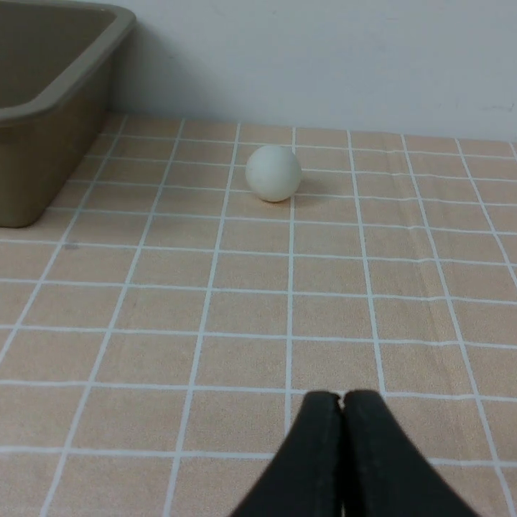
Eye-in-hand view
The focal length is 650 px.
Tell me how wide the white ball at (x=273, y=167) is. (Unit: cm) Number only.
3.8

